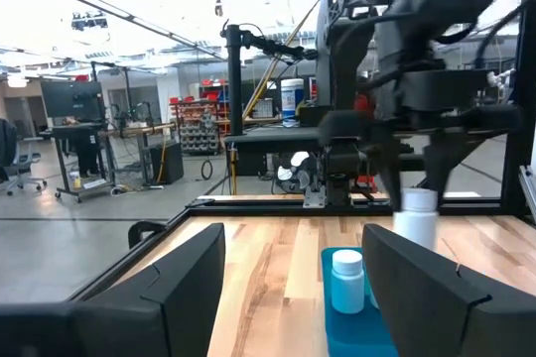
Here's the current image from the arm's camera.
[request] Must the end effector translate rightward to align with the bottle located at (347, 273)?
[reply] yes
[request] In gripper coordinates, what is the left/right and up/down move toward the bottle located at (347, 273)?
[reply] 8.5 centimetres to the right; 17.4 centimetres down
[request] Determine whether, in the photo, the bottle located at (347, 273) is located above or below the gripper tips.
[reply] below
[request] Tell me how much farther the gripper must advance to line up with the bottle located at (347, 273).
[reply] 22.0 centimetres
